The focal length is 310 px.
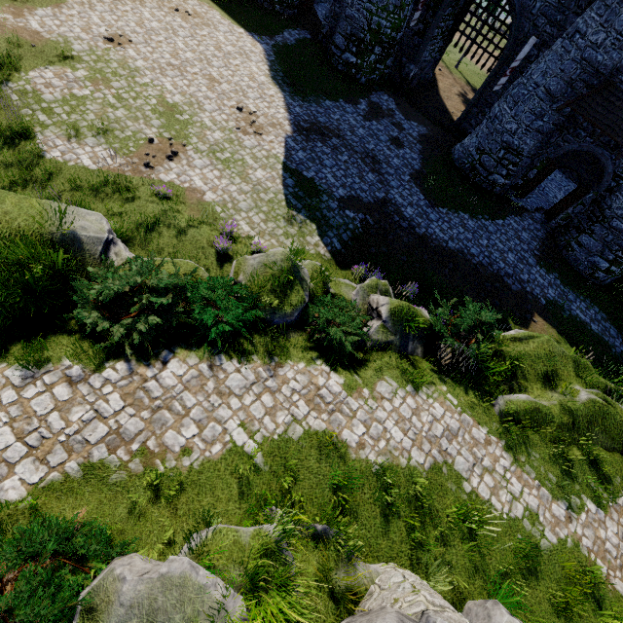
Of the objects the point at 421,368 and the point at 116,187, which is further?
the point at 116,187

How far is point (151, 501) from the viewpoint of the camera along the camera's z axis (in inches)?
222

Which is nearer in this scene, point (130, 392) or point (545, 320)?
point (130, 392)

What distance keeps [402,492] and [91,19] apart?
24061 millimetres

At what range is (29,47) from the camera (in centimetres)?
1330

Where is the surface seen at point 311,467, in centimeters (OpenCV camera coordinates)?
(1, 352, 702)

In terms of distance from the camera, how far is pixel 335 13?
20297 millimetres

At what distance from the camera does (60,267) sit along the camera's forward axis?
21.6 feet

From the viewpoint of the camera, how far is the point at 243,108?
15609mm

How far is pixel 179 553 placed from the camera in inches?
197

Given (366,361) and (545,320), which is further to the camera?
(545,320)

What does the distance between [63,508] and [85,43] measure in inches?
761

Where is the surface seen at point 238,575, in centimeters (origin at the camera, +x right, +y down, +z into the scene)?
(-112, 410, 483)

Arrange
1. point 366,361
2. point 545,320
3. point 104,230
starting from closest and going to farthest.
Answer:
point 104,230, point 366,361, point 545,320

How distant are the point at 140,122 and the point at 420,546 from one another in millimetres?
17563

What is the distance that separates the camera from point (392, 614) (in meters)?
4.66

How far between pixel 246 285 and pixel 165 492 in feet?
17.0

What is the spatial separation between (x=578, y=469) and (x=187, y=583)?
1077 centimetres

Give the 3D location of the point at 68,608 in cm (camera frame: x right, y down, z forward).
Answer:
(-328, 401, 420)

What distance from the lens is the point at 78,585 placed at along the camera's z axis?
4.48 meters

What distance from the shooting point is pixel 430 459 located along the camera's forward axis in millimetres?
7922

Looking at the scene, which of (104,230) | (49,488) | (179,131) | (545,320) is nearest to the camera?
(49,488)

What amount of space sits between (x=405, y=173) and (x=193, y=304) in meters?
15.2
